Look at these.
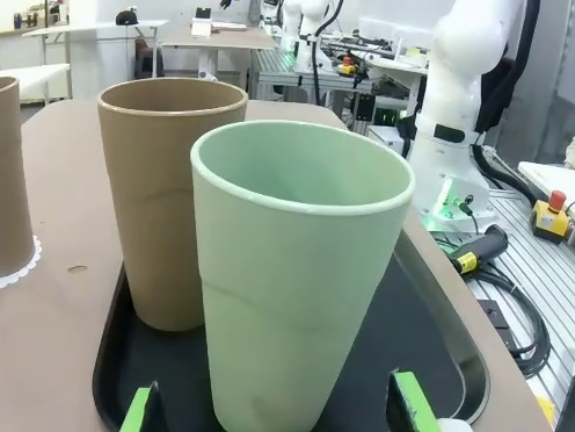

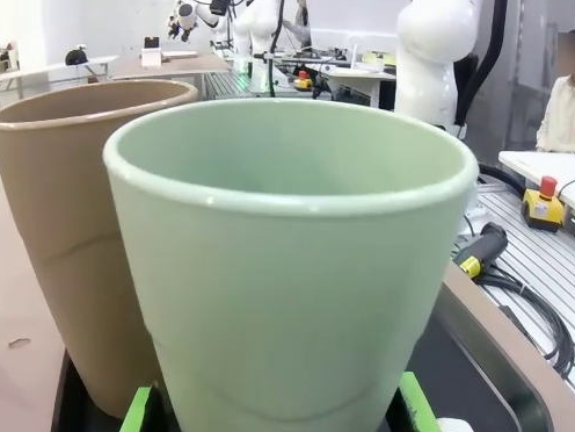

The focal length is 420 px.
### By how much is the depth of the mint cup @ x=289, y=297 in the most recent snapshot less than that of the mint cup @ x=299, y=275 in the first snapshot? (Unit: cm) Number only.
7.5

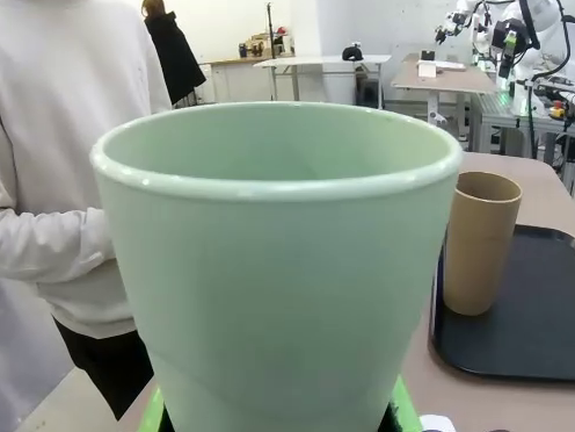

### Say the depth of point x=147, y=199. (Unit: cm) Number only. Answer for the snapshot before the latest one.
5.9

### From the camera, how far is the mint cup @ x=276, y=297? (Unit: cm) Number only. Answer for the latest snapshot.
5.9

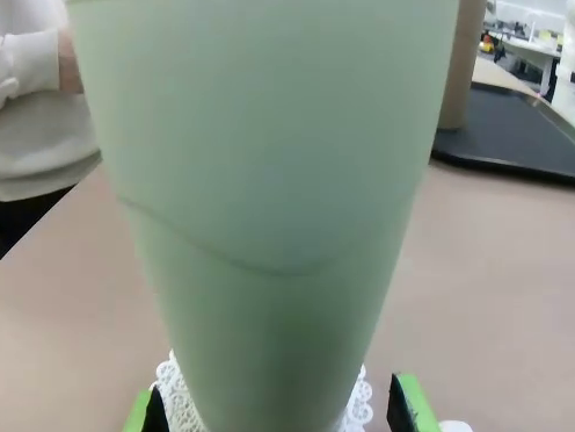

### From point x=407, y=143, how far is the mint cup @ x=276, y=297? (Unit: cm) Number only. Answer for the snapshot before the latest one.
5.4

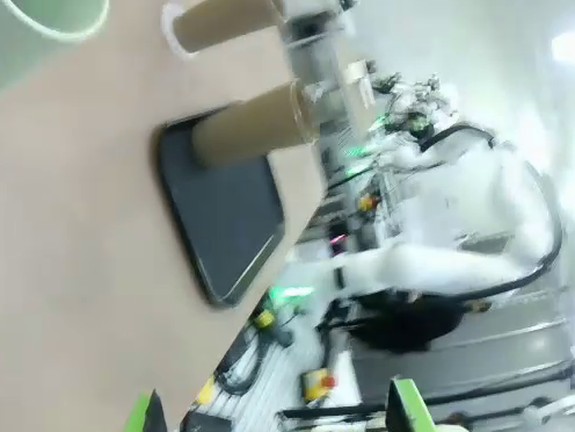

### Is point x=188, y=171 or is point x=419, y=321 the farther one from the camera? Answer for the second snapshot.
point x=188, y=171

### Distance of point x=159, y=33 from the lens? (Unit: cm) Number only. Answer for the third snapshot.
345.7

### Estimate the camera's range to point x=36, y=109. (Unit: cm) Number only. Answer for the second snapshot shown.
16.4

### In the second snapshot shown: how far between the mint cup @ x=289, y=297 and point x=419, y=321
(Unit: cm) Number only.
3.3

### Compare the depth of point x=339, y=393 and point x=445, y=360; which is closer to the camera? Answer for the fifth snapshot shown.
point x=339, y=393

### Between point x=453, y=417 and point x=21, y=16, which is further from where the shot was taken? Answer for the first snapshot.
point x=21, y=16

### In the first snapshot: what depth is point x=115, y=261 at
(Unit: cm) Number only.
33.9

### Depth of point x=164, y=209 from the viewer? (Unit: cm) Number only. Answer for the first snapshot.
22.0

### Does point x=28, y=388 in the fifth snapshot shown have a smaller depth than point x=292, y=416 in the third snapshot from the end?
Nope.

